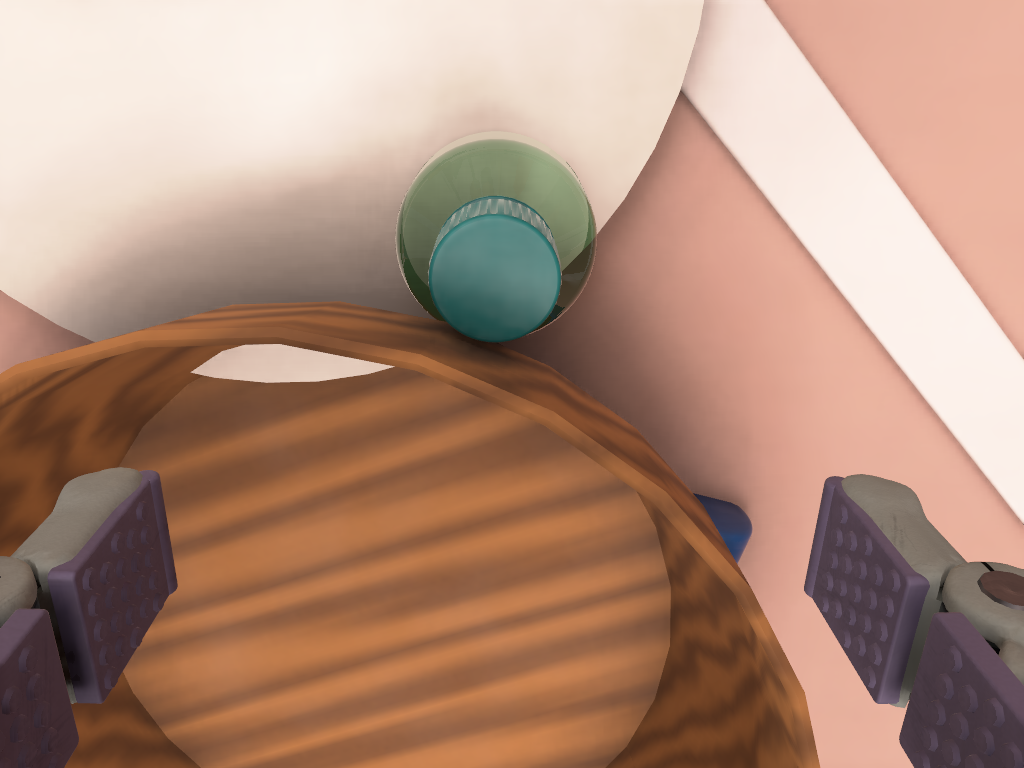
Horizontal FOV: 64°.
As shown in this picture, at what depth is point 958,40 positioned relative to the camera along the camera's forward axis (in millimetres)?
268

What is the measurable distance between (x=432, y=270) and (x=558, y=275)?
0.032m

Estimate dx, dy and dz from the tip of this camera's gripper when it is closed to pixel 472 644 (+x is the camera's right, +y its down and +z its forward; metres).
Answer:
(-0.013, 0.080, 0.193)

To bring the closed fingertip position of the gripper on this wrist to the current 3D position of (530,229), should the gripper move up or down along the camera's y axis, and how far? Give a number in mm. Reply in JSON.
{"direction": "up", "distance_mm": 62}

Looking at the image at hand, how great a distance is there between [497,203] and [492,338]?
0.115 feet

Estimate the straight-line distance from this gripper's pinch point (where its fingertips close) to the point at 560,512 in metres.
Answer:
0.175

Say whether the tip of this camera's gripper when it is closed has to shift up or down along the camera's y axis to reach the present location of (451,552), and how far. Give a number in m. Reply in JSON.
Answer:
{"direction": "down", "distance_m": 0.041}

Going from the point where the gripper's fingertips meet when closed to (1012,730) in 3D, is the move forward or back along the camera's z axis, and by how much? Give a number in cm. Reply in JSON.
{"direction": "back", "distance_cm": 5.0}

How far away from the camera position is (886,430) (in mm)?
323

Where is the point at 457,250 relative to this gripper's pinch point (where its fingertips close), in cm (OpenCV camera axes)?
(-1.1, -5.7, 6.8)

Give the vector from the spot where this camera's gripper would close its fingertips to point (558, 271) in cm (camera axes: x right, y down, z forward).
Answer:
(1.4, -5.2, 7.0)

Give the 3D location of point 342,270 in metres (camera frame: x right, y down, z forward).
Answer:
(-0.055, -0.037, 0.269)

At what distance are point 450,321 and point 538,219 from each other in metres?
0.035

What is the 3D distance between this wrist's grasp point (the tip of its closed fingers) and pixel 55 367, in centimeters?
12.0

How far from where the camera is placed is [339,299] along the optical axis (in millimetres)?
272

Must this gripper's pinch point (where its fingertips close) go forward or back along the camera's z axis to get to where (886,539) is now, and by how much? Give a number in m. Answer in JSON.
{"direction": "back", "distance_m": 0.020}

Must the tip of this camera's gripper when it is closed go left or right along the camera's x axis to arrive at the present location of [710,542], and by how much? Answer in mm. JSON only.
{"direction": "right", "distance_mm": 49}

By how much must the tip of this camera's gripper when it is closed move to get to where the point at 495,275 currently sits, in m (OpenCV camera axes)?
(-0.001, -0.051, 0.070)

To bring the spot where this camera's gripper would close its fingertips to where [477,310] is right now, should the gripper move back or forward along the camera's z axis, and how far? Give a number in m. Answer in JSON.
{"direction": "forward", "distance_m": 0.074}

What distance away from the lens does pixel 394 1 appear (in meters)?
0.238
